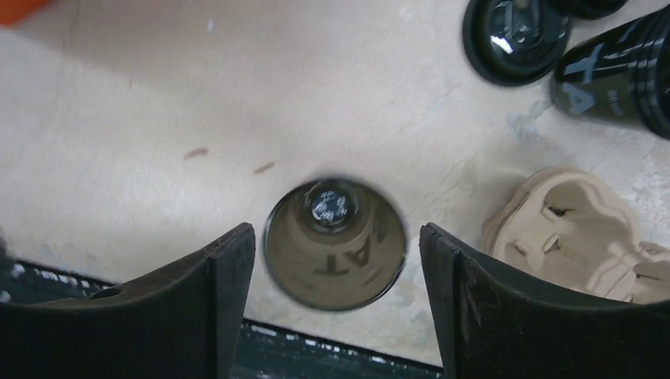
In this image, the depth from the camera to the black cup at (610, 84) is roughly 22.2 cm.
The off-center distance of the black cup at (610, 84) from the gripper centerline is 17.8 cm right.
